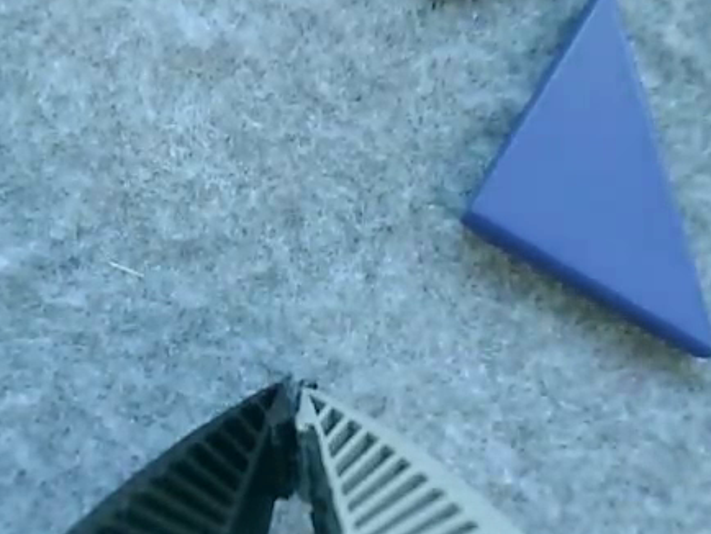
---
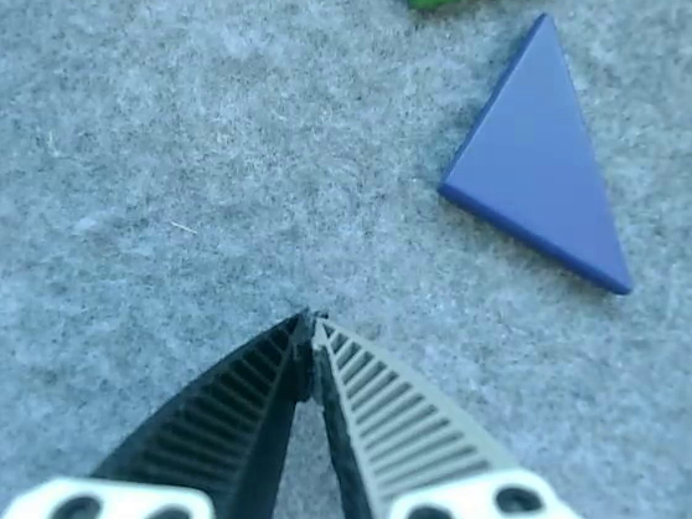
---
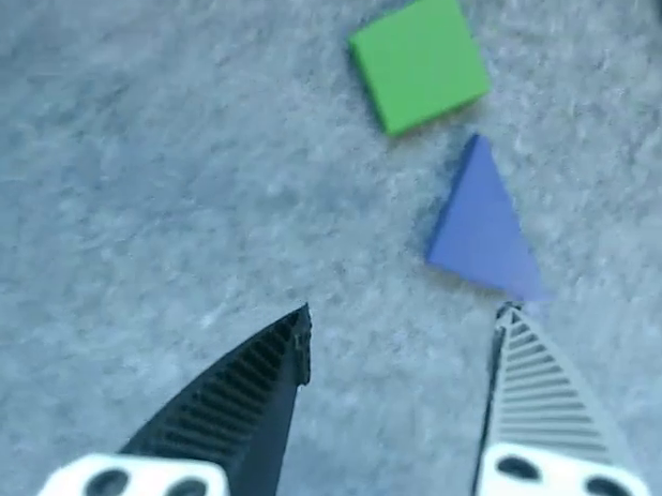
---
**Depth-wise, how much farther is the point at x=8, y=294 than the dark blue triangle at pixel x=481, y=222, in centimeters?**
3.1

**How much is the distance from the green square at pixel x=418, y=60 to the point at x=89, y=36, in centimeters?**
11.4

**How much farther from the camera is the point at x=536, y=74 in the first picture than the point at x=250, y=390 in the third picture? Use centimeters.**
3.7

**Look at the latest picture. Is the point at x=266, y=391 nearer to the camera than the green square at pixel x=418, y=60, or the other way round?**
point at x=266, y=391

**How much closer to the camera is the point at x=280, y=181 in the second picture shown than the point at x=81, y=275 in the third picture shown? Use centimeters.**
5.7

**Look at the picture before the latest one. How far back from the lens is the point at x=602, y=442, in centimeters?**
12.7

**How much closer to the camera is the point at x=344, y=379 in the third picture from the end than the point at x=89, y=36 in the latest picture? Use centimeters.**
4.1

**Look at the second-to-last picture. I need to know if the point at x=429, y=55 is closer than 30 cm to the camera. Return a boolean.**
True

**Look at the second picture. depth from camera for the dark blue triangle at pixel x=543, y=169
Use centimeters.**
12.1

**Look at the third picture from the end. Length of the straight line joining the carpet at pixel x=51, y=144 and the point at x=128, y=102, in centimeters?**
1.6

